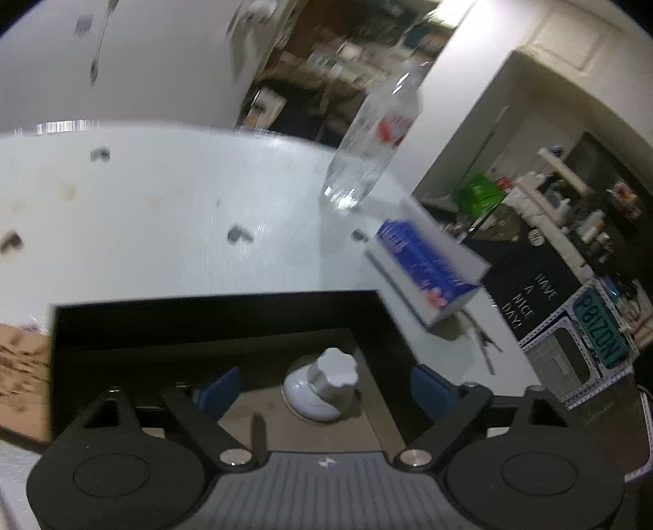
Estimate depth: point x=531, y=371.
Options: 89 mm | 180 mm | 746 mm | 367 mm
367 mm
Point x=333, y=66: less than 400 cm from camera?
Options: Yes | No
Yes
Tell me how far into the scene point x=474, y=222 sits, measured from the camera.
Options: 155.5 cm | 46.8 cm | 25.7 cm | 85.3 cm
155.5 cm
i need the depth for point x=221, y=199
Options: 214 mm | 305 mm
305 mm
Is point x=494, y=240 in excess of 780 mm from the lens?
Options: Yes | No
Yes
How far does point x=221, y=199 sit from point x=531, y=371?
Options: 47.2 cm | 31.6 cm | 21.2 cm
47.2 cm
